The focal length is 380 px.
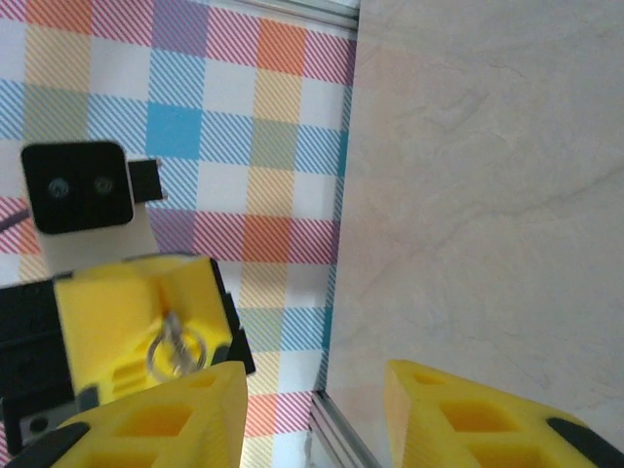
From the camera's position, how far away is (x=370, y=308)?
1.871ft

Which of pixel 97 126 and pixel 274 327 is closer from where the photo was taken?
pixel 97 126

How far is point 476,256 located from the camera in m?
0.37

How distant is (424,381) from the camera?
7.9 cm

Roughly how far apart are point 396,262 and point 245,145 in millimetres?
354

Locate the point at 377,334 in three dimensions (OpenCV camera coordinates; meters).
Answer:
(0.100, 0.141, 0.544)

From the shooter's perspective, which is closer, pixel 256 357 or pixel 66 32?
pixel 66 32

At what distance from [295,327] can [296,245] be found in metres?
0.16

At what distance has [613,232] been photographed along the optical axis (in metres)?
0.25

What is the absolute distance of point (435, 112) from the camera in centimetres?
44.5

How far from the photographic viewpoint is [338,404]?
65.6 cm

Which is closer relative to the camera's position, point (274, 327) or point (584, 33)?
point (584, 33)

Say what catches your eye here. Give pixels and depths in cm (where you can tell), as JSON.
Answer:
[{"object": "silvery ring", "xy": [152, 359]}, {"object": "key", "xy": [173, 330], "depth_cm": 10.8}]

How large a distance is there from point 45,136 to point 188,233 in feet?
0.86

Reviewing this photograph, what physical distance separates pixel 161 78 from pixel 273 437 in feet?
2.31

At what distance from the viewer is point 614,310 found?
0.824 feet

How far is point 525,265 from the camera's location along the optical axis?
12.53 inches

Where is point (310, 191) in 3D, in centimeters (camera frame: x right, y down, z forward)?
(0.6, -8.4, 73.8)
